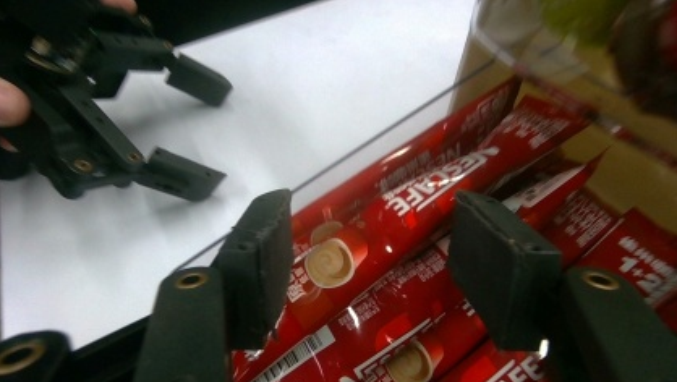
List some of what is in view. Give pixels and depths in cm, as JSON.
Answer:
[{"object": "top coffee stick", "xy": [402, 211], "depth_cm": 10.7}]

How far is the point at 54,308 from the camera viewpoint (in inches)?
6.71

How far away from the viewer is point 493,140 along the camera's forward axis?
122mm

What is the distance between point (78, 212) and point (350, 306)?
0.18 meters

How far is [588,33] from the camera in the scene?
0.283ft

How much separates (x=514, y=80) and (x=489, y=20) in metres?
0.04

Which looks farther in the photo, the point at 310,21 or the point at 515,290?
the point at 310,21

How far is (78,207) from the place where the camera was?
206 millimetres

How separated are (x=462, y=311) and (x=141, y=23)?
24.5 centimetres

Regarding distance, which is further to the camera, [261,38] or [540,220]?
[261,38]

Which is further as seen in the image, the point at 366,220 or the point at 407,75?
the point at 407,75

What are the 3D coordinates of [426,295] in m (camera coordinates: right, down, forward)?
(0.028, 0.033, 0.110)

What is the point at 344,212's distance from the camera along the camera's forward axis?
0.404ft

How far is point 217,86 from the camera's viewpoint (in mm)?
249

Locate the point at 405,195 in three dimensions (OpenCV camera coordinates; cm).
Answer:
(2.1, 0.1, 11.0)

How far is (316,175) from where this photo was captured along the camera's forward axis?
0.714 feet

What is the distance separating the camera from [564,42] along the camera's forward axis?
92mm

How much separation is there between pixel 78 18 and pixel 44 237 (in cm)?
11.9
